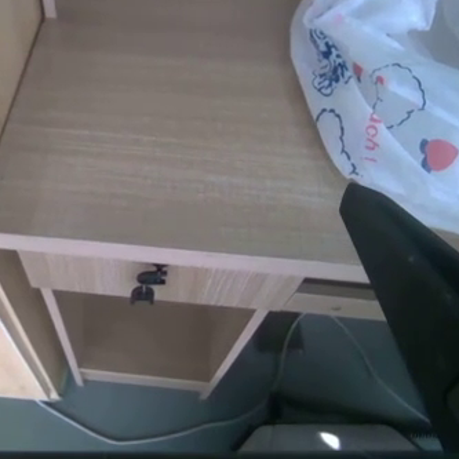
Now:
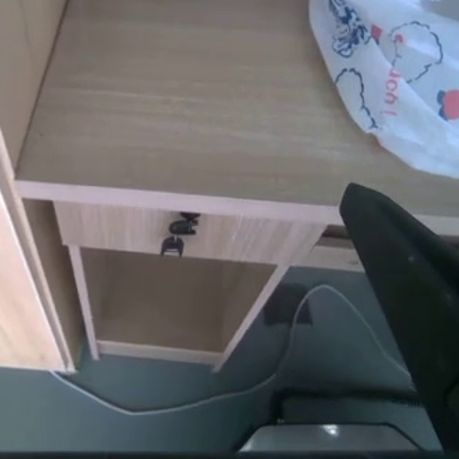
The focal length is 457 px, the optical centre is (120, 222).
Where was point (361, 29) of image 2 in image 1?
[341, 67]
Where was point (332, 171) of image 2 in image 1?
[311, 220]
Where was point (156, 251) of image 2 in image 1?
[128, 296]
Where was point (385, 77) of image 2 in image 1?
[365, 122]
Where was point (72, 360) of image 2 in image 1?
[55, 389]
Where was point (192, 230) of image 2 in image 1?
[161, 280]
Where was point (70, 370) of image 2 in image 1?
[54, 397]
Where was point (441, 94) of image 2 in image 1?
[424, 143]
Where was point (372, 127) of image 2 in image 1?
[353, 173]
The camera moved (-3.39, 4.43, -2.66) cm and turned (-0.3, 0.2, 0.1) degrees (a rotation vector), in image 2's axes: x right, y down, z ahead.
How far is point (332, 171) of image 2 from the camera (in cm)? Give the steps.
Same point in image 1: (311, 220)
Lens distortion: small
Without the rotation = (311, 220) rotated by (0.3, -0.2, -0.1) degrees = (309, 217)
Disparity in y = 217 - 171 = 46 px
Pixels from centre = 217 - 222 = -5 px
Depth = (focal length × move down - pixels from centre × move ahead) / disparity = (457 × 4.43 - (-5) × (-2.66)) / 46 = (2024.51 - 13.3) / 46 = 2011.21 / 46 = 43.7 cm
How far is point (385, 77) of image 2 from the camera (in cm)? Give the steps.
Same point in image 1: (365, 122)
Lens distortion: small
Without the rotation = (365, 122) rotated by (0.3, -0.2, -0.1) degrees = (363, 119)
Disparity in y = 119 - 77 = 42 px
Pixels from centre = 119 - 222 = -103 px
Depth = (focal length × move down - pixels from centre × move ahead) / disparity = (457 × 4.43 - (-103) × (-2.66)) / 42 = (2024.51 - 273.98) / 42 = 1750.53 / 42 = 41.7 cm
